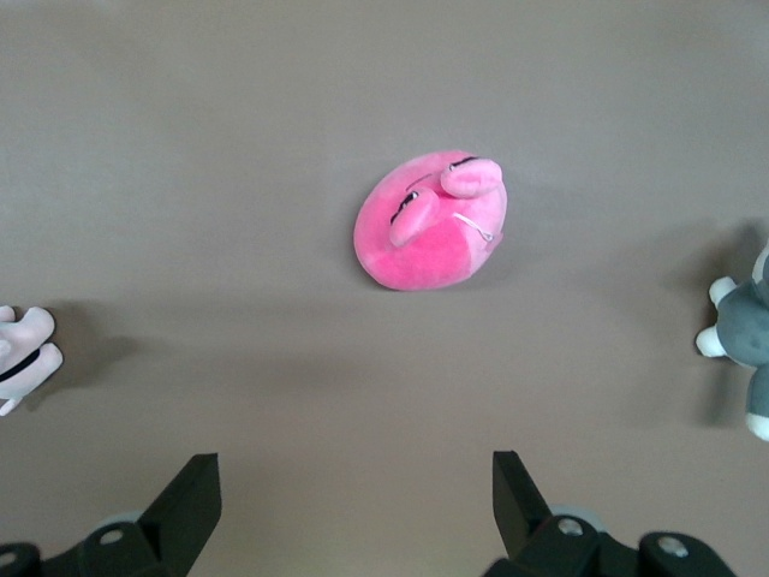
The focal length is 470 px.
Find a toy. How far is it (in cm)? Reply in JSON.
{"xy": [428, 225], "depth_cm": 48.1}
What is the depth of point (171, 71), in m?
0.595
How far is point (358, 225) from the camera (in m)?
0.559
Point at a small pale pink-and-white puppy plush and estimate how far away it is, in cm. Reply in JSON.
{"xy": [22, 337], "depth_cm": 56.6}
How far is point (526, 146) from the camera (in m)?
0.609
